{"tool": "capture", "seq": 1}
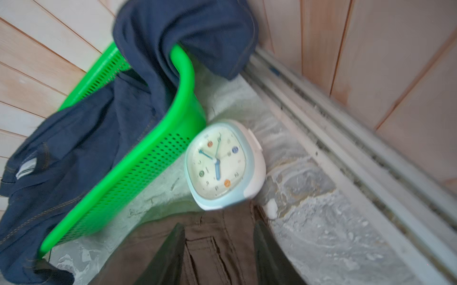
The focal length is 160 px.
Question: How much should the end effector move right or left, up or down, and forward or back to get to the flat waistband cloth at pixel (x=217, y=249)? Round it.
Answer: 0cm right, 8cm down, 4cm forward

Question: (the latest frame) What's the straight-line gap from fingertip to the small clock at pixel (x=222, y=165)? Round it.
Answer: 10cm

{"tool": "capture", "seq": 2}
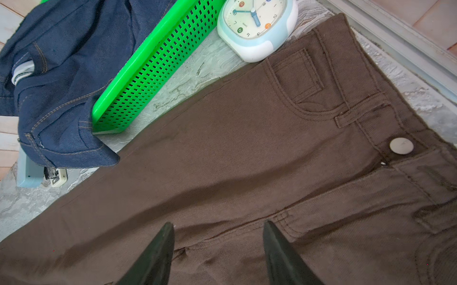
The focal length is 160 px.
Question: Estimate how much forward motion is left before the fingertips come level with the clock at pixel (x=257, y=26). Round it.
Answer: 19cm

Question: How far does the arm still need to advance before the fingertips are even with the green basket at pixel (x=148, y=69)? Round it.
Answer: 19cm

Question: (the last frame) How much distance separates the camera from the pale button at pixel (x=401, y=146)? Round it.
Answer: 16cm

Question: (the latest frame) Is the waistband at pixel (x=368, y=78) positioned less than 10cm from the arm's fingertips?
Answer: no

